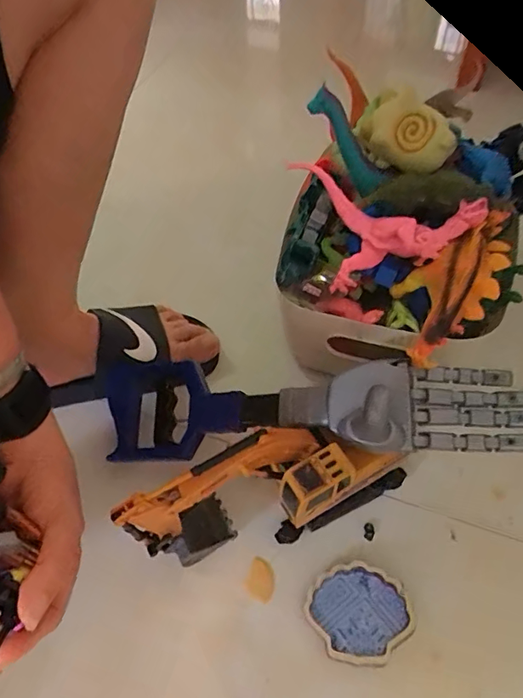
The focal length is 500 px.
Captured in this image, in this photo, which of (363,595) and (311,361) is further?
(311,361)

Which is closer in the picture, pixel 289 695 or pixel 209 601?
pixel 289 695

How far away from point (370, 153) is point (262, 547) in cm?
35.6

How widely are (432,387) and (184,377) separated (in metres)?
0.206

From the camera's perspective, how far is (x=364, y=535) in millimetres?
418

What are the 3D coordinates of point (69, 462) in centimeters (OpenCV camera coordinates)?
(-13.9, 8.2, 35.8)

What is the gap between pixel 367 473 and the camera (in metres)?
0.377

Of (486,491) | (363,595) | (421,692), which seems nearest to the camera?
(421,692)

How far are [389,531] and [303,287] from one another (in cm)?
22.1

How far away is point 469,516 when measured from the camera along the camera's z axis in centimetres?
42.9

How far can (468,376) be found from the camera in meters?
0.361

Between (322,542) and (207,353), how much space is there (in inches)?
8.40

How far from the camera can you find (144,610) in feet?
1.267

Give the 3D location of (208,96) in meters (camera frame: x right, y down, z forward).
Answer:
(-0.100, -0.481, 0.944)

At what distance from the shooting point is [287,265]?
443mm

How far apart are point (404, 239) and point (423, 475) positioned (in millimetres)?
208

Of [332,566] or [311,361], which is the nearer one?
[332,566]

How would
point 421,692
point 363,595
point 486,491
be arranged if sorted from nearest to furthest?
point 421,692
point 363,595
point 486,491

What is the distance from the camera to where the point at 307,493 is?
34.5cm

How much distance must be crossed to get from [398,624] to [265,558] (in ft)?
0.362

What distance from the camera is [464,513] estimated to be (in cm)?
43.1

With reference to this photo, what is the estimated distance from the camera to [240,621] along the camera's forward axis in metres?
0.381

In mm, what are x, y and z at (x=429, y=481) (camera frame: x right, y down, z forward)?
(149, 118, 441)
